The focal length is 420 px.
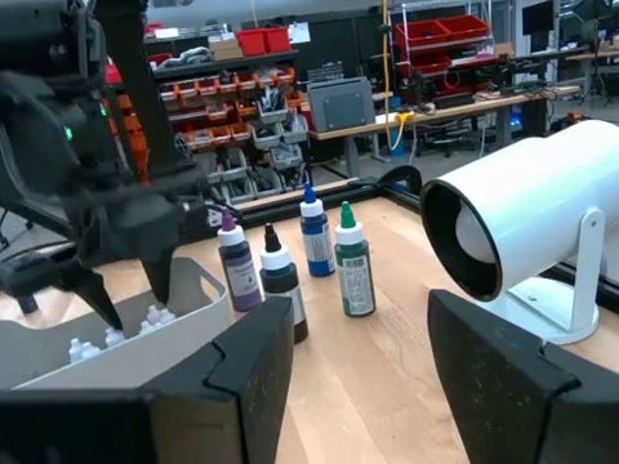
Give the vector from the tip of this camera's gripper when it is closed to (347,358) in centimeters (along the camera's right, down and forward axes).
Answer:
(2.0, 9.4, 26.2)

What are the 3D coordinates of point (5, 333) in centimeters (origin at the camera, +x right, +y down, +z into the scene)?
(-27.3, 9.1, 38.1)

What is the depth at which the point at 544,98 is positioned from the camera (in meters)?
2.792

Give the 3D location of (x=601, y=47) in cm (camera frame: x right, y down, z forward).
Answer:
(286.7, -181.6, 397.2)

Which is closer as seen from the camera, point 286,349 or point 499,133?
point 286,349

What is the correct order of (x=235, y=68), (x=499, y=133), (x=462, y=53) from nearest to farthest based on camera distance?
1. (x=235, y=68)
2. (x=499, y=133)
3. (x=462, y=53)

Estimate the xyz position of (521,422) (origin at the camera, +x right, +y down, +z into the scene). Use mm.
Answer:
(34, 30, 65)

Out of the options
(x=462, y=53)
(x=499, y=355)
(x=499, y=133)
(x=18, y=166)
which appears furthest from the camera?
(x=462, y=53)

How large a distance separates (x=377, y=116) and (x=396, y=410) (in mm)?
2183

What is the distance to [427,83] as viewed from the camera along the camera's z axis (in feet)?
9.384

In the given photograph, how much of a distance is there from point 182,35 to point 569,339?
2.222 metres

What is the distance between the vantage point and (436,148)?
3.775 metres

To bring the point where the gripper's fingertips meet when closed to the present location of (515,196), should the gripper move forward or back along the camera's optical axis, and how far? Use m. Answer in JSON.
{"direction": "forward", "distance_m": 0.178}

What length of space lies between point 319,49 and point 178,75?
5.335 feet

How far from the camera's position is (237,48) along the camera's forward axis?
6.826 ft

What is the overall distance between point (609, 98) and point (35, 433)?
17.798 feet

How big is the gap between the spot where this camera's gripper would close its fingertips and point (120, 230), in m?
0.253

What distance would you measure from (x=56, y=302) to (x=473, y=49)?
3443 mm

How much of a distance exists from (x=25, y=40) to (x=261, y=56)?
1.946 m

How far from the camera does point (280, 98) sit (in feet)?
6.962

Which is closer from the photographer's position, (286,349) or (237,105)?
(286,349)

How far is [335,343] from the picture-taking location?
1.291 ft

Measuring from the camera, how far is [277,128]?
2141 millimetres

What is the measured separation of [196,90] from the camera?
2.041 metres

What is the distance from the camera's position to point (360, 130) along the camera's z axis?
2129mm

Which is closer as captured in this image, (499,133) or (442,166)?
(499,133)

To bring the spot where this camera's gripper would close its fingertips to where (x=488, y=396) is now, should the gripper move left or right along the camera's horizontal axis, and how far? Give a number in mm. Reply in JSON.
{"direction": "right", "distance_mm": 18}
